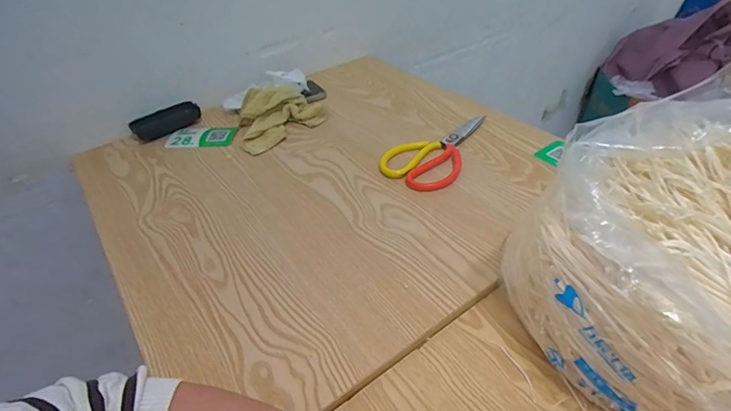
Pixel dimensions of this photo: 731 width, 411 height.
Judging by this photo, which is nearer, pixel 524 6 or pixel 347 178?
pixel 347 178

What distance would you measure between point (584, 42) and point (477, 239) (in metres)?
1.316

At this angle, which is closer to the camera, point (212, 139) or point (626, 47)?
point (212, 139)

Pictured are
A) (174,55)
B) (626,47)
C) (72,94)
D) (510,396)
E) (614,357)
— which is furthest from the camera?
(626,47)

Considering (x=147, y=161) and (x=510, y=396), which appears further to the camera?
(x=147, y=161)

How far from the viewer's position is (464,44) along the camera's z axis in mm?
1152

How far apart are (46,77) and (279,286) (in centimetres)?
51.7

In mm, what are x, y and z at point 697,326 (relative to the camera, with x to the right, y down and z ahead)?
(201, 73, 258)

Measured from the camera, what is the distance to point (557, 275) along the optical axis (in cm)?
32.8

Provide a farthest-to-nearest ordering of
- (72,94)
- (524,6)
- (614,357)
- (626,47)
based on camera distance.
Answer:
(626,47), (524,6), (72,94), (614,357)

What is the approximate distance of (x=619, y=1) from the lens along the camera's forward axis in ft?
4.761

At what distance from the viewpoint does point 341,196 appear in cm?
56.4

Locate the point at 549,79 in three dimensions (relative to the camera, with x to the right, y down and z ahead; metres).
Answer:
(0.640, -0.441, 1.487)

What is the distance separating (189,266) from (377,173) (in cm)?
27.0

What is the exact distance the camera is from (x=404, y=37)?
101.3cm

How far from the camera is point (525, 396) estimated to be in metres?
0.355

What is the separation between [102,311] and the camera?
2.871ft

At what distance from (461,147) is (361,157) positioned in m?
0.149

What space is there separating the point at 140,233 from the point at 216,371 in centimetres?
23.5

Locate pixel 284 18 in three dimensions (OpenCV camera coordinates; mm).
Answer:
(-138, -321, 730)

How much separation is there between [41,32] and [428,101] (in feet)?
1.850

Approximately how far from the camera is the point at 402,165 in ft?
1.987

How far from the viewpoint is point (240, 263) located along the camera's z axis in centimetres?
48.3
